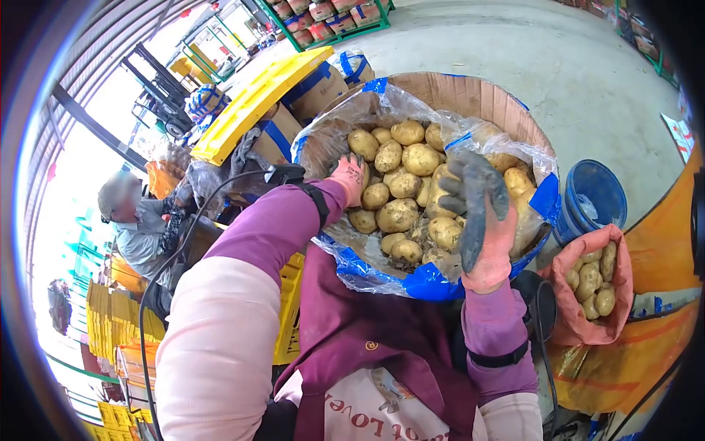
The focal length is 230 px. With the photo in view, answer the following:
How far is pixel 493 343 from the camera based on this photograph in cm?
20.7

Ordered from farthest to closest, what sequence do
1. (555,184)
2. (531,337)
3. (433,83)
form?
(433,83), (531,337), (555,184)

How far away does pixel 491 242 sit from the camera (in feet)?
0.65

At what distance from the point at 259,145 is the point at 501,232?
63.0 centimetres

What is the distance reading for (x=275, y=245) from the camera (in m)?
0.24

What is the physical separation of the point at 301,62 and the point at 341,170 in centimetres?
54.5

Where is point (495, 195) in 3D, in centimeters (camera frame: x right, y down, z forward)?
(14.3, -3.1, 21.6)

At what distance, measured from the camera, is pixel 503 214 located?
0.21 m

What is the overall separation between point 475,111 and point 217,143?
2.324ft

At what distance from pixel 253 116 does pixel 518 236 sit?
0.69m

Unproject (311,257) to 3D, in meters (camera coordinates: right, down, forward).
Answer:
(-0.114, 0.075, 0.487)

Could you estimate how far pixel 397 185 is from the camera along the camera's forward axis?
0.50 m

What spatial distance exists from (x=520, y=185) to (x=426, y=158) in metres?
0.22

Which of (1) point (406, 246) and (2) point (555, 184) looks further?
(1) point (406, 246)

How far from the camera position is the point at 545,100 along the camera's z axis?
840 mm

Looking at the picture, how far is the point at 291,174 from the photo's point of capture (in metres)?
0.35

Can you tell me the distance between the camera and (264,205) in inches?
10.76

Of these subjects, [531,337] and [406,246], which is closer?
[531,337]

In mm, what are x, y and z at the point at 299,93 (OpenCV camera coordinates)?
(-251, -511, 754)

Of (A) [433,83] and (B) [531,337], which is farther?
(A) [433,83]

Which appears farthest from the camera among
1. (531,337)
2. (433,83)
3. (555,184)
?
(433,83)

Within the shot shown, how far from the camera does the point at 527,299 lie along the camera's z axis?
25.2 cm

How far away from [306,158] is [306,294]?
0.29m
